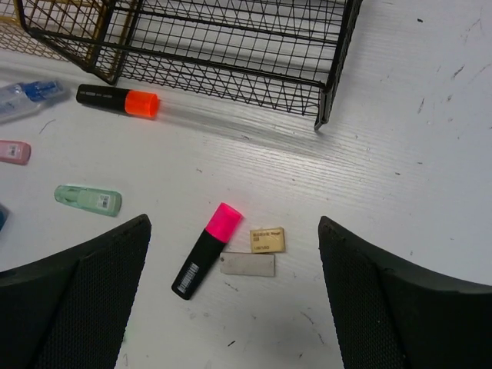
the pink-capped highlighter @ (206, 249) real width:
2.6 centimeters
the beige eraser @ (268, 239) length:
3.4 centimeters
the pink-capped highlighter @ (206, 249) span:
10.6 centimeters
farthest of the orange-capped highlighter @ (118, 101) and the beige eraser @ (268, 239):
the orange-capped highlighter
